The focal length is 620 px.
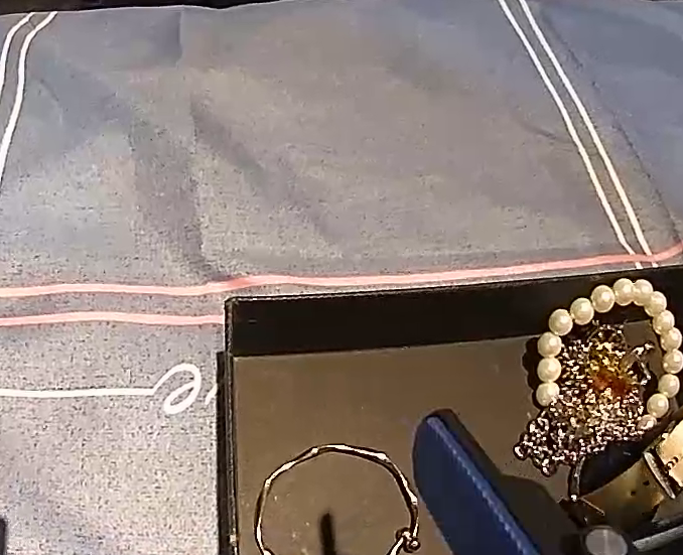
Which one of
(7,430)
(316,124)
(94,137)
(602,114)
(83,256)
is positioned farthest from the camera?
(602,114)

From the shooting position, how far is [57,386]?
0.205m

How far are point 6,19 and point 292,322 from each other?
0.894ft

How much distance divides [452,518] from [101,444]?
0.140 m

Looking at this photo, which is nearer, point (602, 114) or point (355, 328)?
point (355, 328)

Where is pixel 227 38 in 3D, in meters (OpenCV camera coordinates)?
(-0.058, -0.130, 0.316)

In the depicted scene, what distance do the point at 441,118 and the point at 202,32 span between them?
5.45 inches

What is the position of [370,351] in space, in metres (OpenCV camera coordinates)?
(0.011, 0.028, 0.234)

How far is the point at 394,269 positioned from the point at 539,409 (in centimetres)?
8.3

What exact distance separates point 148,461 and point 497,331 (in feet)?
0.456

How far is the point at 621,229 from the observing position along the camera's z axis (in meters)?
0.290

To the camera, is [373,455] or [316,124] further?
[316,124]

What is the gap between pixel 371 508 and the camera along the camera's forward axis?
0.666 ft

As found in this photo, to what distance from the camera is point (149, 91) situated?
0.282 meters

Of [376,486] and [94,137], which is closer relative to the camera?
[376,486]

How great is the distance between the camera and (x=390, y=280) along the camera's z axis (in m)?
0.253

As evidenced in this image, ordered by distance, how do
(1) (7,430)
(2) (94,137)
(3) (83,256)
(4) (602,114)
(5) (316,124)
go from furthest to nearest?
(4) (602,114)
(5) (316,124)
(2) (94,137)
(3) (83,256)
(1) (7,430)

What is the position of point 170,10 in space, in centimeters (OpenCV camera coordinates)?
(-9.6, -16.1, 33.7)

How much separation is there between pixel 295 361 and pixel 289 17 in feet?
0.690

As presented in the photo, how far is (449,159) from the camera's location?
29.3 cm

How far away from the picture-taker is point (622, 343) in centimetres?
23.6

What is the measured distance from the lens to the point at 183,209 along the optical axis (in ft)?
0.828

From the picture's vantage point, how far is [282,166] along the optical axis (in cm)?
27.2
